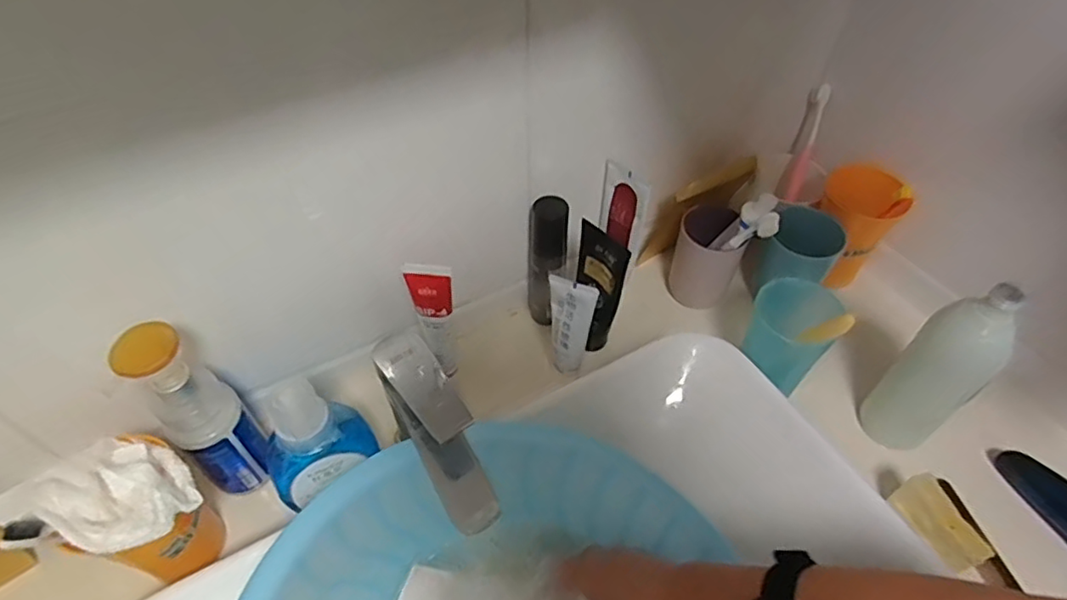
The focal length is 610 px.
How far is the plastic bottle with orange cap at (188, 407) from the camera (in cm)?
48.6
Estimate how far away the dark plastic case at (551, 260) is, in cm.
63.0
